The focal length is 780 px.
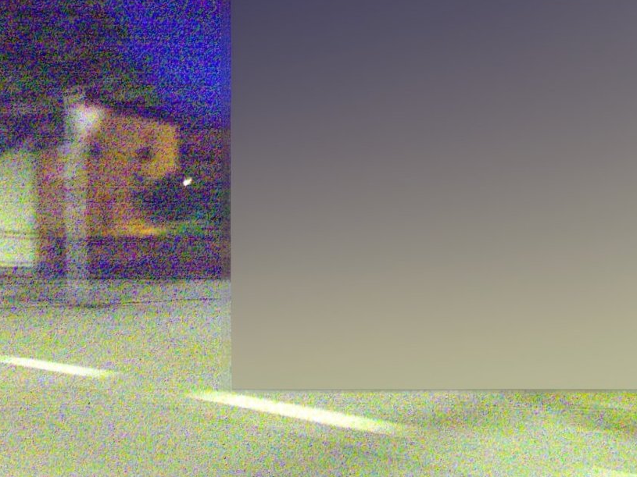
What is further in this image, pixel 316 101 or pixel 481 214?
pixel 316 101

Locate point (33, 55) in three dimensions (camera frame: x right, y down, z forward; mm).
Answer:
(-6159, -3852, 16148)

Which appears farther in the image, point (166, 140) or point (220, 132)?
point (220, 132)

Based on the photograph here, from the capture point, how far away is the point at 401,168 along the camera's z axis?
19360 mm

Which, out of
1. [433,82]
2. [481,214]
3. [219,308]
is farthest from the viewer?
[433,82]

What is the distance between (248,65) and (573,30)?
8.10m

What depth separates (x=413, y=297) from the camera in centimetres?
1266

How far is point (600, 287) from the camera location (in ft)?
43.9

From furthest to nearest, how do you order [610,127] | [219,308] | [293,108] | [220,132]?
[220,132], [293,108], [610,127], [219,308]

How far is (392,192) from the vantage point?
19.7 metres

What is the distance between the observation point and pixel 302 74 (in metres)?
20.2

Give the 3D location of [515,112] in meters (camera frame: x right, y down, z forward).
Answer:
(4.49, -2.85, 18.31)

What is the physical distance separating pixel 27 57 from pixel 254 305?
8072 millimetres

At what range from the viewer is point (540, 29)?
59.0 feet

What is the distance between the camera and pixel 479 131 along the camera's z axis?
61.2 feet

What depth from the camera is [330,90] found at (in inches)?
784

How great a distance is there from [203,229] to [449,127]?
6.40 meters

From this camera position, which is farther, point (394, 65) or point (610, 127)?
point (394, 65)

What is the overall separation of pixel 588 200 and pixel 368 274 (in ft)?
19.0

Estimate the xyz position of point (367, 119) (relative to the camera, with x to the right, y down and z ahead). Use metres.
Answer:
(1.20, -2.92, 19.61)

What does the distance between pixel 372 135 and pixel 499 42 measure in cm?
365

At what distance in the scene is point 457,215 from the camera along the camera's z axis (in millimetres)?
15230

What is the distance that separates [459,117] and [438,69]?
1244 millimetres
